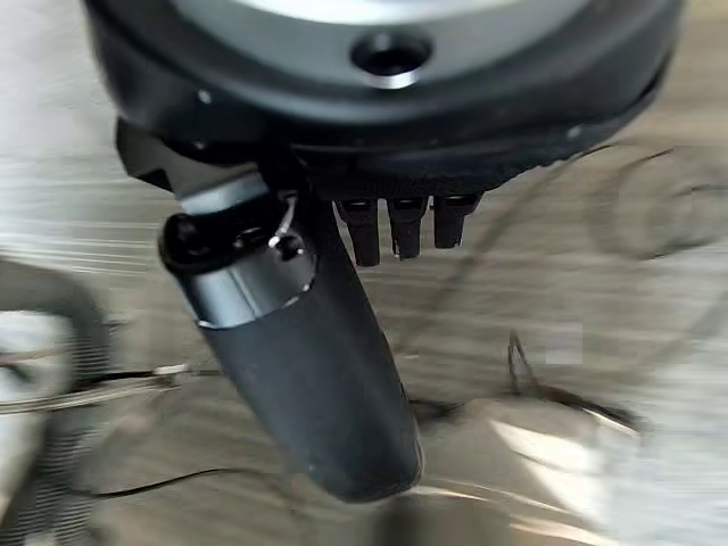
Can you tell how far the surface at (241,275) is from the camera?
Approx. 7.0 cm
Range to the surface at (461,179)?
Approx. 7.0 cm
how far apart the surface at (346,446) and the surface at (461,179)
Approx. 8.0 cm
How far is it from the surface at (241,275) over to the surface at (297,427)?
Approx. 4.7 cm
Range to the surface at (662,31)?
Approx. 4.7 cm
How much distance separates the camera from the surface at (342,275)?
Approx. 8.5 cm
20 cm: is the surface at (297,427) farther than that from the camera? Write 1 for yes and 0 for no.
0
